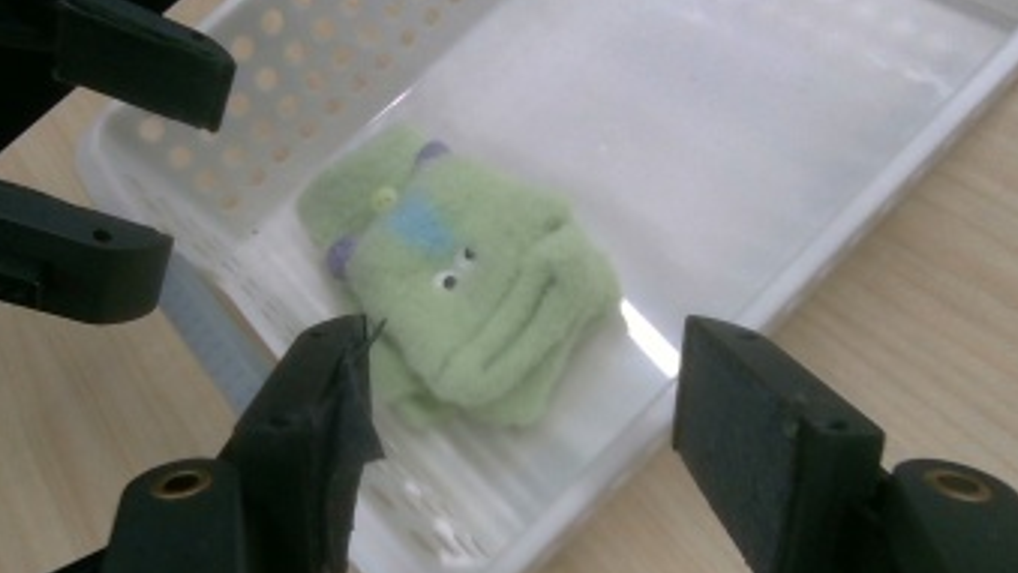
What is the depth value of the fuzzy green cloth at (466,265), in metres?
0.207m

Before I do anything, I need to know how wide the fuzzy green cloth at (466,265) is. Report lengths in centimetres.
6.7cm

